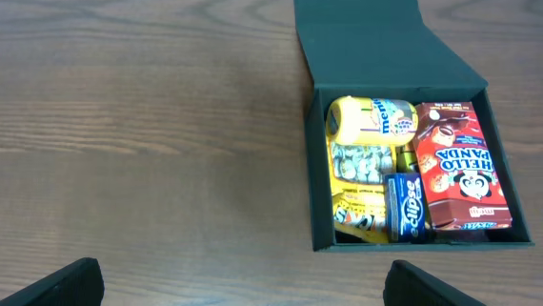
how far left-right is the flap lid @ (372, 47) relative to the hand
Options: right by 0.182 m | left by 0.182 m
right by 0.182 m
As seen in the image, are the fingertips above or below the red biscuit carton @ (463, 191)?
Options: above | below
below
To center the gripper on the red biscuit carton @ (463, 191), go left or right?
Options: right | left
right
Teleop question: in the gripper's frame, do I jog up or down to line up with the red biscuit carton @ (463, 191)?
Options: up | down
down
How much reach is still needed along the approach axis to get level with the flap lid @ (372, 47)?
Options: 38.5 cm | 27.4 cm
38.5 cm
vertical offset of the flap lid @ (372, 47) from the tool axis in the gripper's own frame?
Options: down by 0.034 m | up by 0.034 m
up by 0.034 m
